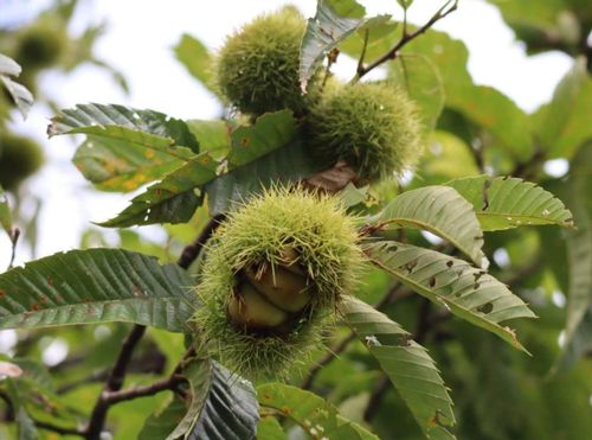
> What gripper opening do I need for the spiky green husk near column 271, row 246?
2.8in
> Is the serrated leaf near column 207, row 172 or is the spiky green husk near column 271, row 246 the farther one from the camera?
The serrated leaf
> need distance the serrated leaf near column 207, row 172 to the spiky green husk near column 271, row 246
3.2in
